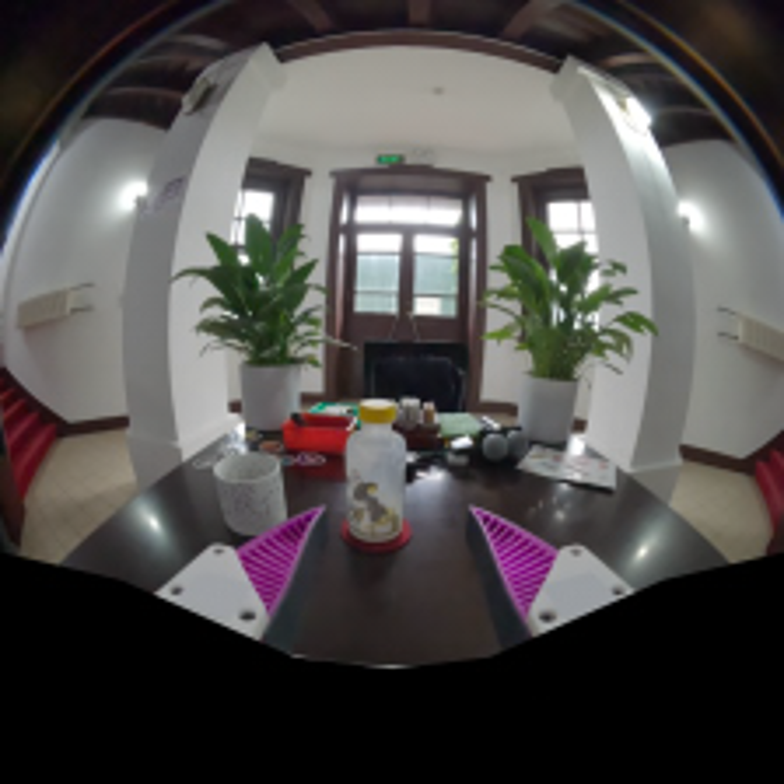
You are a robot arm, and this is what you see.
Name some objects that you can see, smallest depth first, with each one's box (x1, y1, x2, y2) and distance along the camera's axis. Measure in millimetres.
white patterned cup: [214, 452, 287, 536]; 310 mm
bottle with yellow cap: [346, 399, 406, 542]; 316 mm
red round coaster: [340, 518, 413, 553]; 348 mm
potted green plant: [172, 214, 346, 430]; 540 mm
magazine: [518, 444, 616, 490]; 572 mm
red box: [284, 413, 357, 455]; 579 mm
potted green plant: [483, 217, 658, 444]; 661 mm

